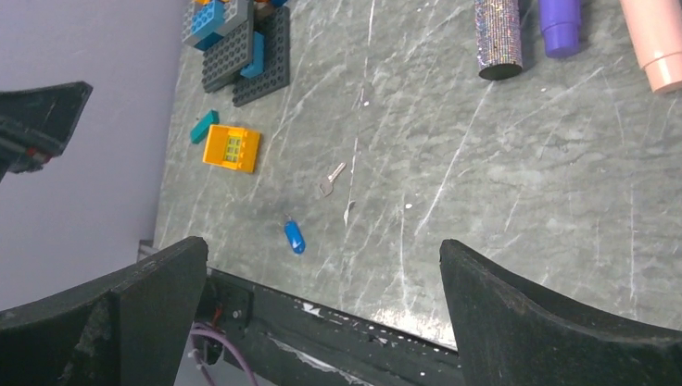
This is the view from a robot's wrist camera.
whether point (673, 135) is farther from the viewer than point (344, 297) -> no
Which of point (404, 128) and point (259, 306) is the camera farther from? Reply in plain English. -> My answer is point (259, 306).
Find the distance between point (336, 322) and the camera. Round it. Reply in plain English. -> About 49 centimeters.
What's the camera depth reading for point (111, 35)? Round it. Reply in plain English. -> I'd say 78 centimeters.
